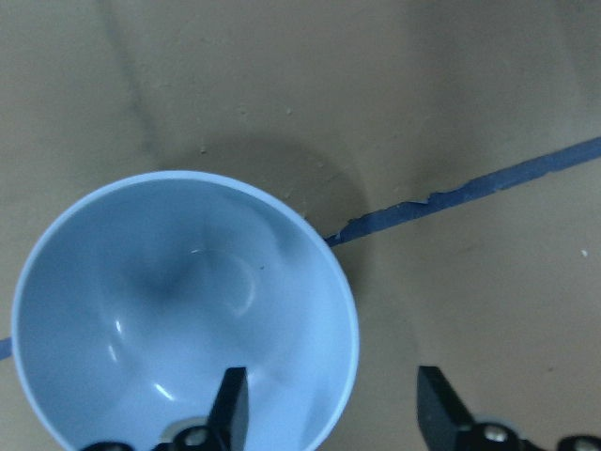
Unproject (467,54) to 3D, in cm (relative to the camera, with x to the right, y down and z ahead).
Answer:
(7.8, -8.2, 20.9)

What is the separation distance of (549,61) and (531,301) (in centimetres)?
12.1

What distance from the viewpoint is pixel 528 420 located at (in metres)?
0.241

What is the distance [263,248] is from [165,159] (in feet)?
0.215

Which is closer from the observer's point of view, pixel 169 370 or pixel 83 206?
pixel 83 206

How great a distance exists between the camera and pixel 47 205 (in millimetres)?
215

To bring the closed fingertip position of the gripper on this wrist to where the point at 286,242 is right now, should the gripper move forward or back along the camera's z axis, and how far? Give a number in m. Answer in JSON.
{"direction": "forward", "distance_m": 0.039}

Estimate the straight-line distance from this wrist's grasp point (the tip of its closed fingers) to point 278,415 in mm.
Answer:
55

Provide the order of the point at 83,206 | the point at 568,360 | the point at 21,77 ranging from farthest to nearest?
1. the point at 568,360
2. the point at 21,77
3. the point at 83,206

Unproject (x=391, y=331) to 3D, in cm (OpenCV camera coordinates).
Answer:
(4.6, 5.6, 23.0)

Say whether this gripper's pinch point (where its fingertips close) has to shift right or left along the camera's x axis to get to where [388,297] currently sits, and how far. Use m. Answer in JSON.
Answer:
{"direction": "right", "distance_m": 0.032}

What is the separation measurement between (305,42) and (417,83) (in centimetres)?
5.7

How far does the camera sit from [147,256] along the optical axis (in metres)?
0.199

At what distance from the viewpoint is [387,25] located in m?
0.206

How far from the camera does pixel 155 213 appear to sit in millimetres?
184

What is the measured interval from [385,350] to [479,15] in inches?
6.84

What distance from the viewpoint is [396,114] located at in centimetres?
21.2

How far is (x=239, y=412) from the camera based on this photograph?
131mm

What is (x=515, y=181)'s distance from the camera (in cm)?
21.9

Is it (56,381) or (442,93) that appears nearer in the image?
(56,381)

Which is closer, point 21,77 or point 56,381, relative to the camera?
point 56,381

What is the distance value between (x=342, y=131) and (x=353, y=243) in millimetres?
57

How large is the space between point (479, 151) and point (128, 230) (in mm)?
169

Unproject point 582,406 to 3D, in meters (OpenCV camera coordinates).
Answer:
(0.155, 0.101, 0.241)

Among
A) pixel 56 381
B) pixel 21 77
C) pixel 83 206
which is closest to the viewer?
pixel 83 206

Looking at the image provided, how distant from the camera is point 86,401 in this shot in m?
0.186

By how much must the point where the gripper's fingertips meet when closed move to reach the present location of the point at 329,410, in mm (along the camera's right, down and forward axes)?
(-2, 19, 21)
